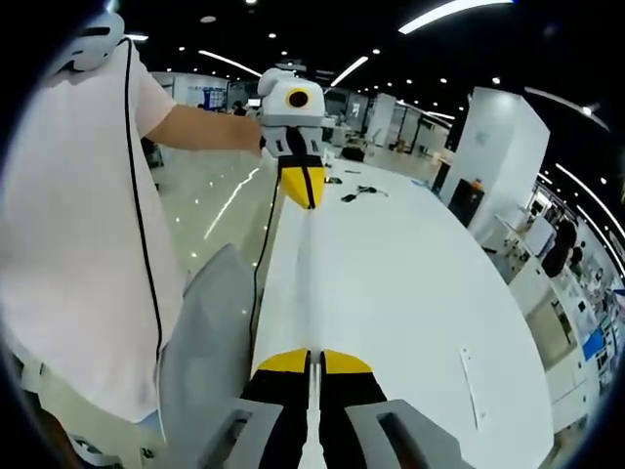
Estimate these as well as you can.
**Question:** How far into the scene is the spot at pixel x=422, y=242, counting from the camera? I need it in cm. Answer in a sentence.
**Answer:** The estimated depth of the spot at pixel x=422, y=242 from the camera is 86.1cm.

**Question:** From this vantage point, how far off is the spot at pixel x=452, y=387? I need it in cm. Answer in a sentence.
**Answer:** The spot at pixel x=452, y=387 sits 36.9cm from the camera.

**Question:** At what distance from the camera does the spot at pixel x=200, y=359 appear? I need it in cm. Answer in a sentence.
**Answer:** Relative to the camera, the spot at pixel x=200, y=359 sits at a depth of 28.3cm.

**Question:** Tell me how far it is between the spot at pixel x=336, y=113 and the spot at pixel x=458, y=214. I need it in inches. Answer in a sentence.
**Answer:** A straight line from the spot at pixel x=336, y=113 to the spot at pixel x=458, y=214 would be 216.8in long.

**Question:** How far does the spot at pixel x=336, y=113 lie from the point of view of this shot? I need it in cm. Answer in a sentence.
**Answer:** The spot at pixel x=336, y=113 has a depth from the camera of 576.7cm.

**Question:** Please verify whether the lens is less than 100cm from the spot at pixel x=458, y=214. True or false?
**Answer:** False

